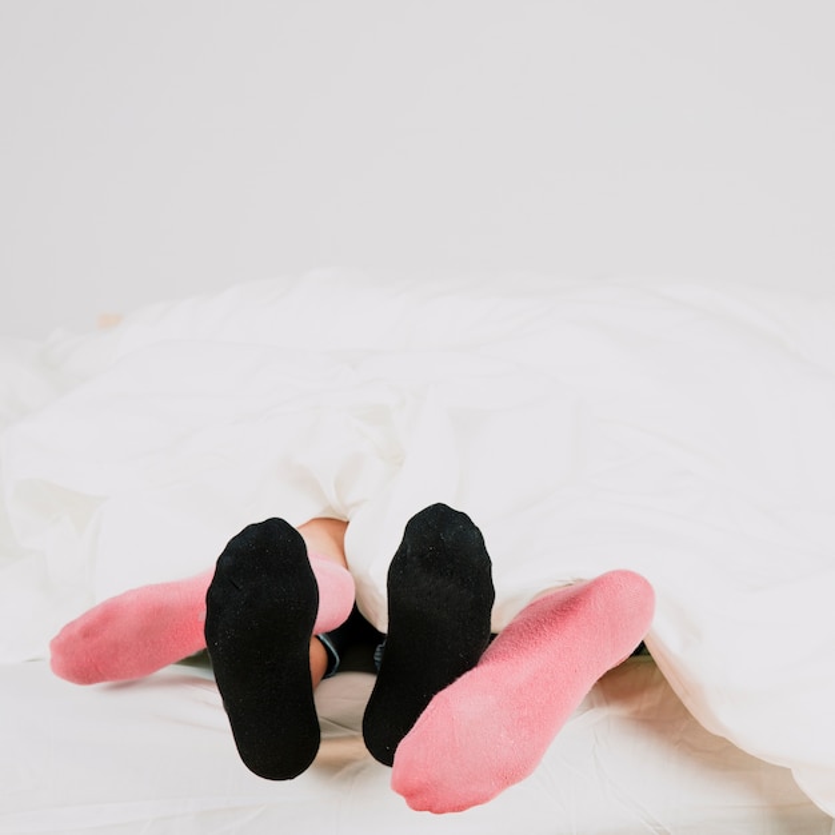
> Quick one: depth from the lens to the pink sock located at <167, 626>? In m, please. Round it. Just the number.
1.2
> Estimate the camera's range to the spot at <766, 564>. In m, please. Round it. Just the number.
1.3
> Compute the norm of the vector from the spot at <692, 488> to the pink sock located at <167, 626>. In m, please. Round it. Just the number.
0.5
